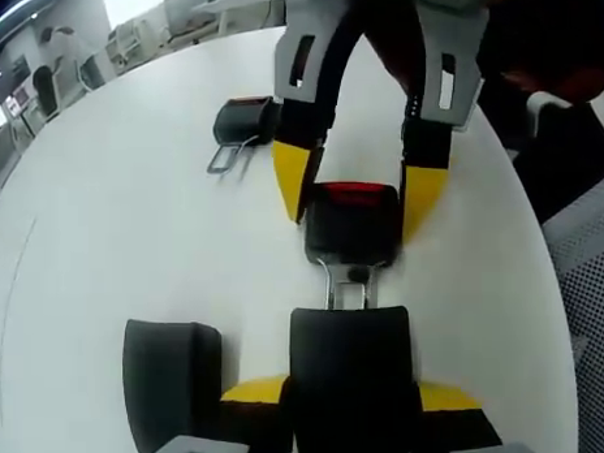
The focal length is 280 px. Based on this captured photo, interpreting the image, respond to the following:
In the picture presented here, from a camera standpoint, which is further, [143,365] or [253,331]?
[253,331]

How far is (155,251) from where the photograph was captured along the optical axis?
17.7 cm

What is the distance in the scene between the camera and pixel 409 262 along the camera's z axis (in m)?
0.15

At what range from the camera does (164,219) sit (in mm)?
192

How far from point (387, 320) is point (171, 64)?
563 mm

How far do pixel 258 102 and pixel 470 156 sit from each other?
0.18 m

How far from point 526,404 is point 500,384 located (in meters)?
0.02

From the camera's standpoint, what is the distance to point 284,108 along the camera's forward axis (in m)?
0.14

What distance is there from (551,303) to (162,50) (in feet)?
9.98

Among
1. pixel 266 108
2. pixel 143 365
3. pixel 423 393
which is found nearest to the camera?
pixel 423 393

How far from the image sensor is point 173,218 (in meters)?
0.19

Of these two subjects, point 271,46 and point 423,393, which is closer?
point 423,393

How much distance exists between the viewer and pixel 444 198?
16.9 cm

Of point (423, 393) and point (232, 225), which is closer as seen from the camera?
point (423, 393)

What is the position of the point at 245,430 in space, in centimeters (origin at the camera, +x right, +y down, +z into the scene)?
(-1.9, 5.8, 6.4)

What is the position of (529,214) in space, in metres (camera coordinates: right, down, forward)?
(0.165, -0.013, 0.152)

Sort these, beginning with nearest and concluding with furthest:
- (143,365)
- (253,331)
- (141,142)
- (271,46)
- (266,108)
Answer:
1. (143,365)
2. (253,331)
3. (266,108)
4. (141,142)
5. (271,46)

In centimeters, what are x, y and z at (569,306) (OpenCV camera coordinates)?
(17.5, 5.0, 11.1)

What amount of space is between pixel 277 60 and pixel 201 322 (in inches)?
5.84

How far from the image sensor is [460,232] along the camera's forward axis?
0.15m

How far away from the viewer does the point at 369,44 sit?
0.34 m

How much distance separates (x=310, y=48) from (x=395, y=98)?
153mm

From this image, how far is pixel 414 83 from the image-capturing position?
0.378ft
